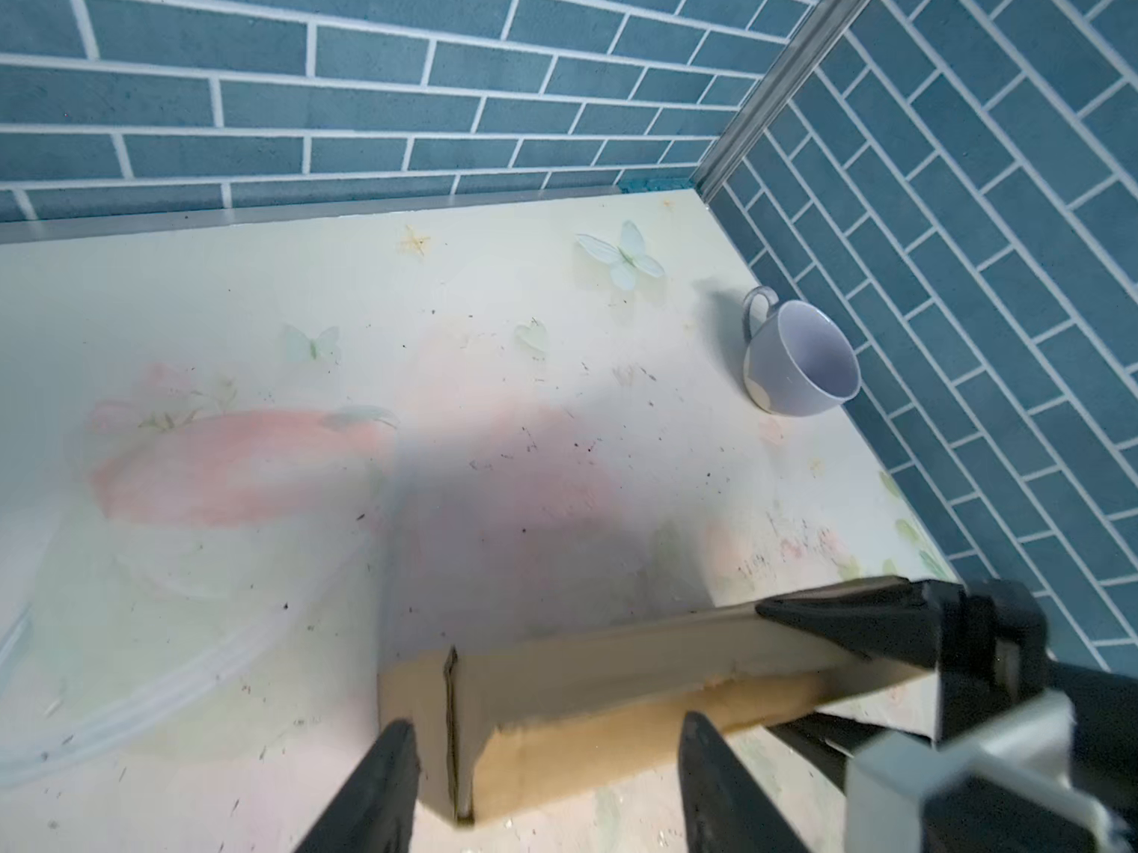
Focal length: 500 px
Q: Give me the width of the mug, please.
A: roughly 4.9 in
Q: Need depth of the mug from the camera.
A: Looks like 20.2 in.
